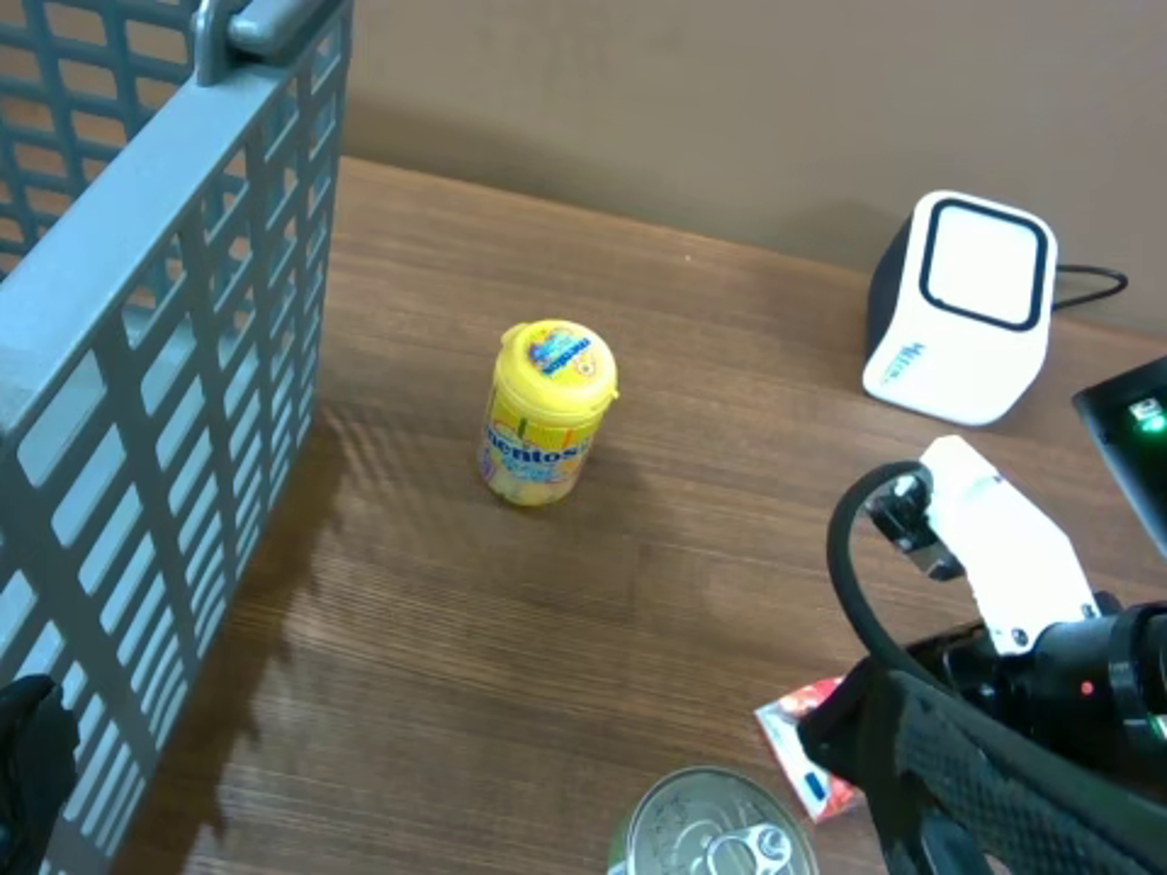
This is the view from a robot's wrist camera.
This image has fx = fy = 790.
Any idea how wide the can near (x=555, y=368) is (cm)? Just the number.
5.1

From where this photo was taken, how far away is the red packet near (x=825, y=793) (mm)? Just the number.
340

